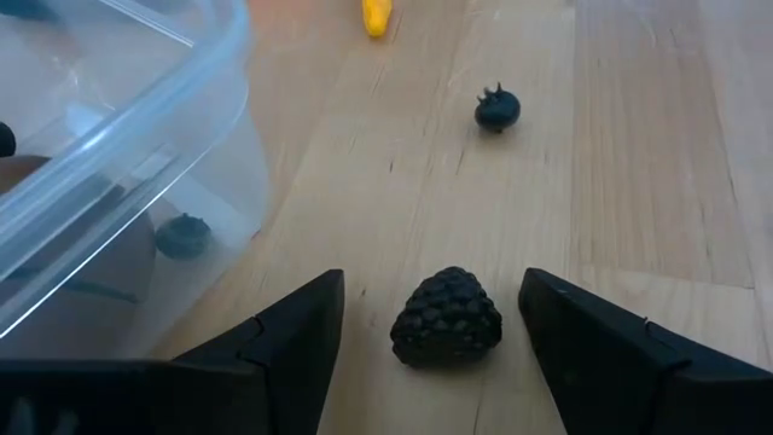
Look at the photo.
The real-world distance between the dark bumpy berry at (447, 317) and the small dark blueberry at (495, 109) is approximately 7.6 centimetres.
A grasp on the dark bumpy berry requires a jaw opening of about 2.8 centimetres.
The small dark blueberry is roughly 1.5 centimetres across.
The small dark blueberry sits 13.3 centimetres from the camera.
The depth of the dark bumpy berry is 9.5 centimetres.
